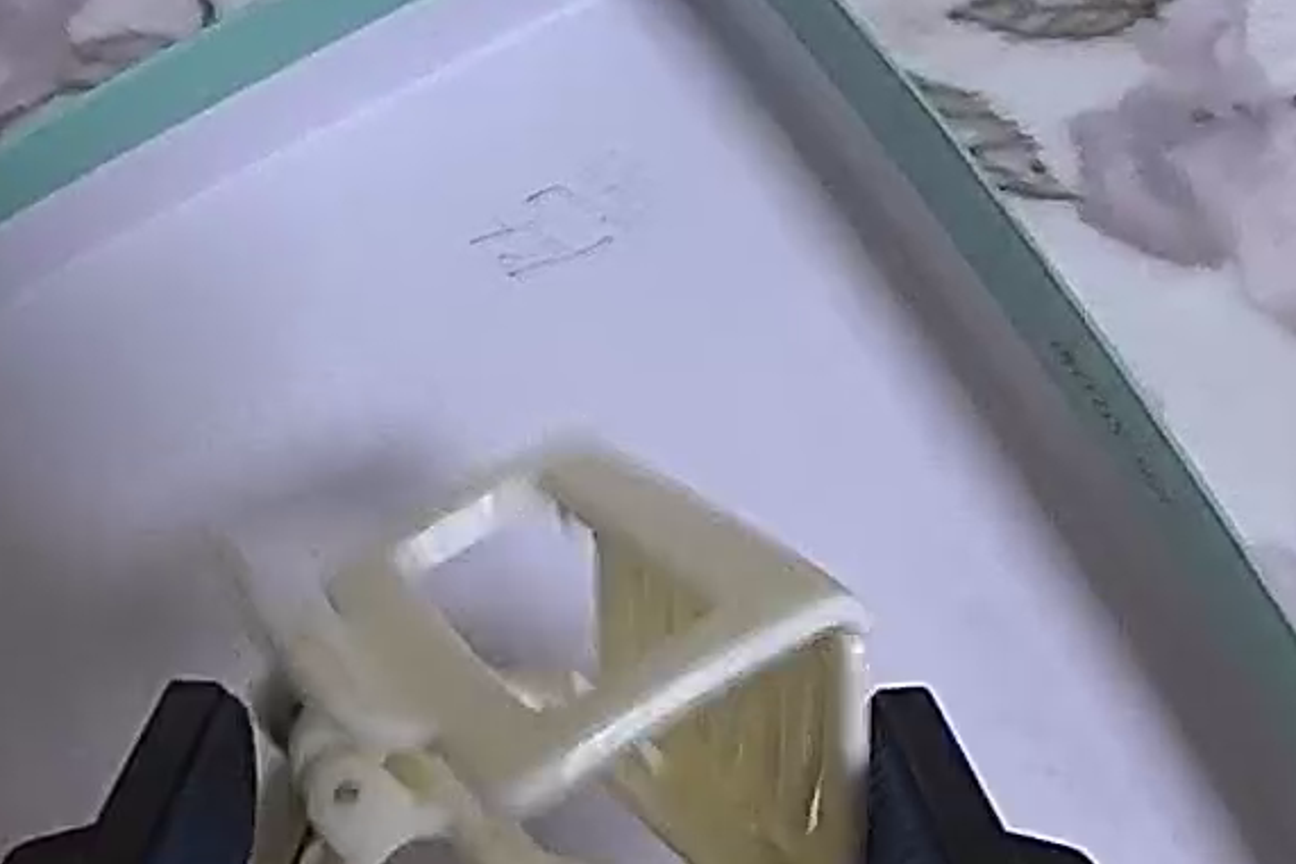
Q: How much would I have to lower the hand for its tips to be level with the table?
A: approximately 0.053 m
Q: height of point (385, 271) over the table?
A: approximately 0.000 m
